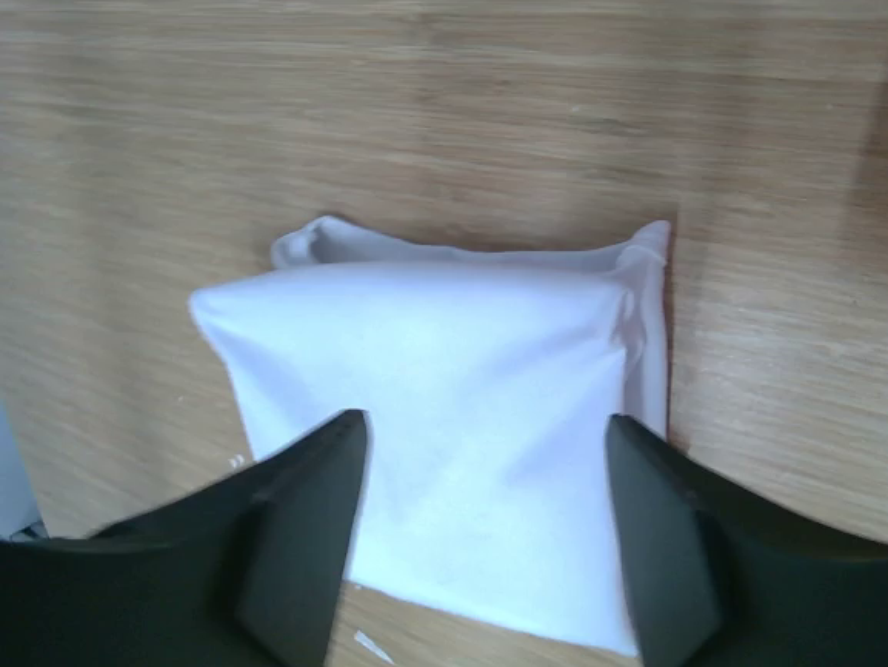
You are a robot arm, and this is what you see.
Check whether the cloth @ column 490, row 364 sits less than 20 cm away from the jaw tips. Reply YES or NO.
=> YES
